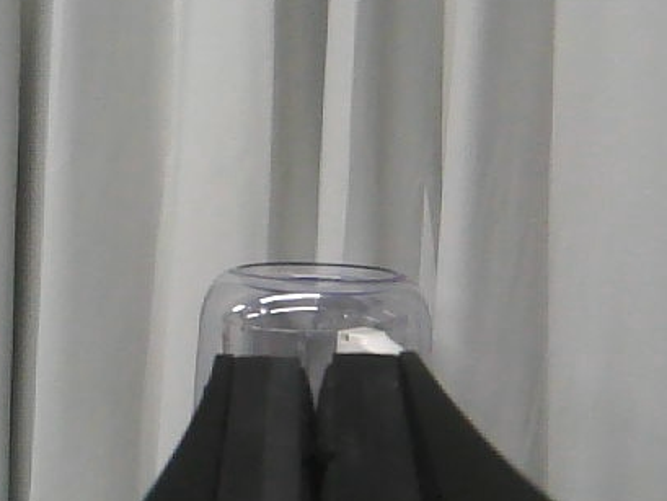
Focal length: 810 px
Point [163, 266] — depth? 80 centimeters.
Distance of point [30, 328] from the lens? 80 centimeters.
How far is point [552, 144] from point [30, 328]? 54 centimeters.
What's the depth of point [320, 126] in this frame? 79 centimeters.
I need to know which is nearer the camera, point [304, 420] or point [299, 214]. Point [304, 420].
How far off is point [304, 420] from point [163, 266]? 73 centimeters.
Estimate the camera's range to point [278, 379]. 10 centimeters.
